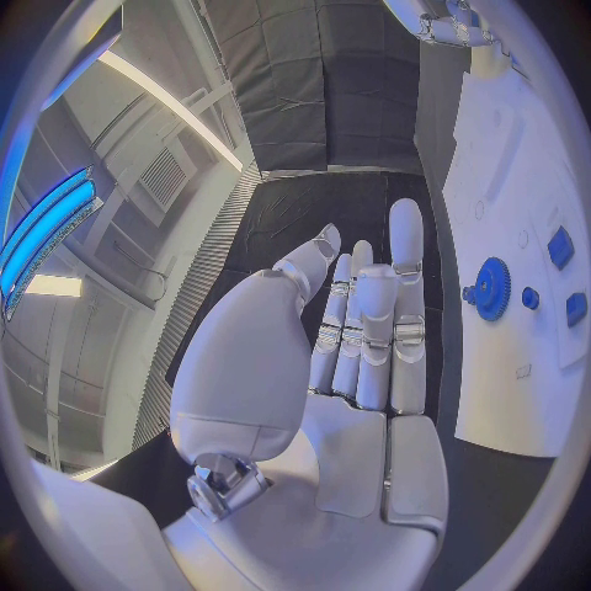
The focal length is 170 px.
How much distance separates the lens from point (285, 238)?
3.289 ft

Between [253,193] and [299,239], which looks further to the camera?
[253,193]

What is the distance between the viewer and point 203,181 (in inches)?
69.34

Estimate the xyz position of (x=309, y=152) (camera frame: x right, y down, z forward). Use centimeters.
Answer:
(8.2, -86.5, 107.4)

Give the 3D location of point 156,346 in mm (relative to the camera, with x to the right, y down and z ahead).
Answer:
(-1161, 330, 1052)

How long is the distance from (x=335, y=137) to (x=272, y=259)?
2.857 feet

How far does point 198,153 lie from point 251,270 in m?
1.935

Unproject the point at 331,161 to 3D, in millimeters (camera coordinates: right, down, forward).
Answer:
(260, -847, 1139)

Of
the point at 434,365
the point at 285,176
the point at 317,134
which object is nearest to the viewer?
the point at 434,365

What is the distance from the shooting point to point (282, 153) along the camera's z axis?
114.1 cm

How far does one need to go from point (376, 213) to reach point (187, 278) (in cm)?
144.6

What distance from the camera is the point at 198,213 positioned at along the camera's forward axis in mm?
1504

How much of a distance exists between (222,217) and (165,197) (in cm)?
80.3

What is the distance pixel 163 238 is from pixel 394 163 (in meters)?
2.345

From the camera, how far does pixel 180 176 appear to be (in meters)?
1.435

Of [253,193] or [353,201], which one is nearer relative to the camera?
[353,201]

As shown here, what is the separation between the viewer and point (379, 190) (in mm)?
944

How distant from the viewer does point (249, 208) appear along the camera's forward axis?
1235mm

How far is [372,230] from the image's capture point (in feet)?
2.782

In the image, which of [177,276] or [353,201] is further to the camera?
[177,276]

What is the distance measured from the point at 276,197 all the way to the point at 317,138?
46.5cm

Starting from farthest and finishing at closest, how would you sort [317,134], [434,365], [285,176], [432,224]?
[285,176] → [317,134] → [432,224] → [434,365]

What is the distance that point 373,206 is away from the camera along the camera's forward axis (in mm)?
907
